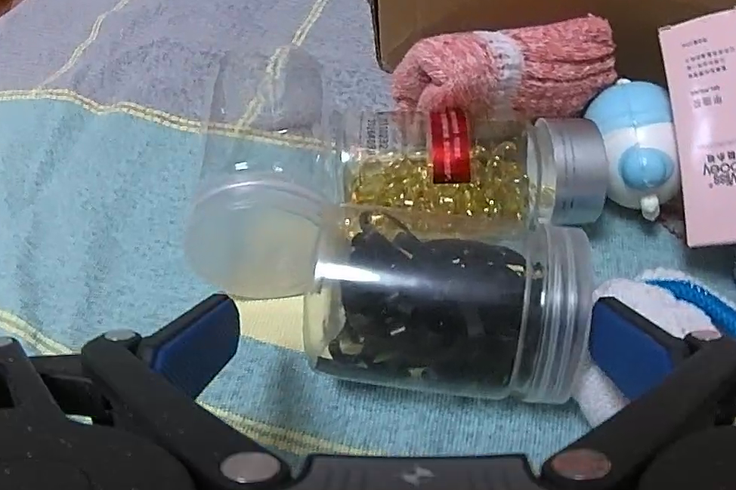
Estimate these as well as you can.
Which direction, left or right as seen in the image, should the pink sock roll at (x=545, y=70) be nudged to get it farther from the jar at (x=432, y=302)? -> right
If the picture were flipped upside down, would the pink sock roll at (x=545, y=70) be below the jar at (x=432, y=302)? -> yes
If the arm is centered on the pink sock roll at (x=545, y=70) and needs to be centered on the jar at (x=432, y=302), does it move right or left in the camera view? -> left
